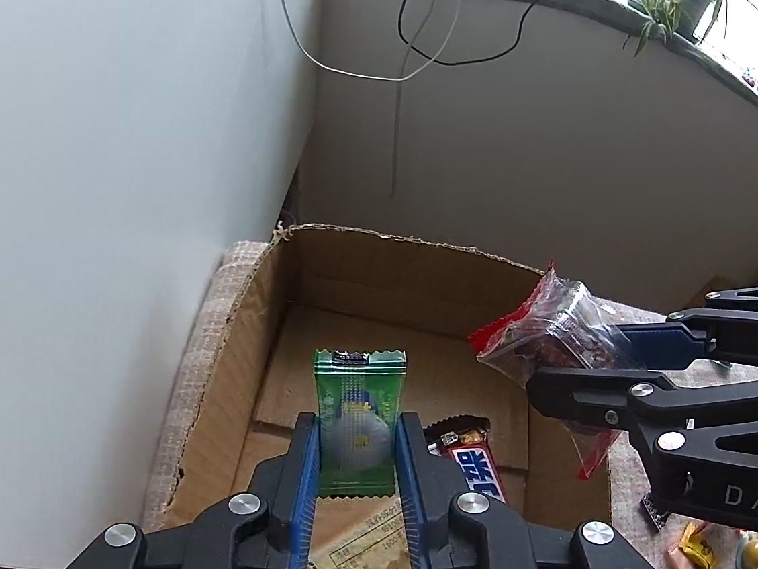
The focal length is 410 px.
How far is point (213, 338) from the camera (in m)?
0.243
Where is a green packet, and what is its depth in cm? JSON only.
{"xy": [360, 386], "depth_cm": 11.4}
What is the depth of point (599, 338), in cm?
13.0
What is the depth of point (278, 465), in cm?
9.4
